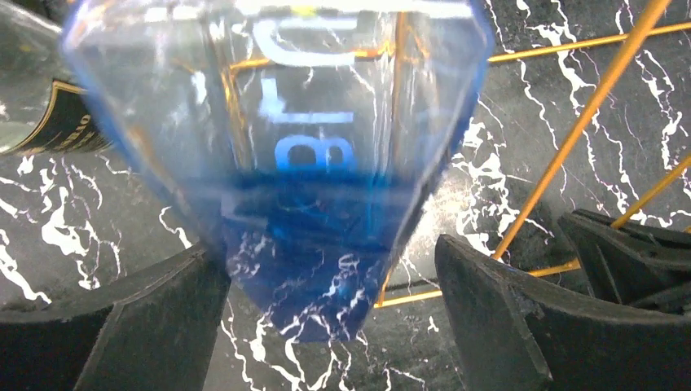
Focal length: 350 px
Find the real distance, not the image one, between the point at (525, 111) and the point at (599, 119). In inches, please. 3
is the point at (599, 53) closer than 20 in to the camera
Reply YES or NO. YES.
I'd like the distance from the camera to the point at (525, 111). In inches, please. 12
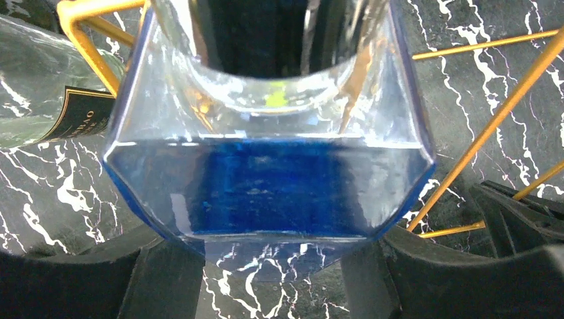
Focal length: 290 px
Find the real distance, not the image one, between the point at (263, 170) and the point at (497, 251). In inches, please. 12
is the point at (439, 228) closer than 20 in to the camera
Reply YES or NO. YES.
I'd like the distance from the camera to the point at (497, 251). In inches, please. 10
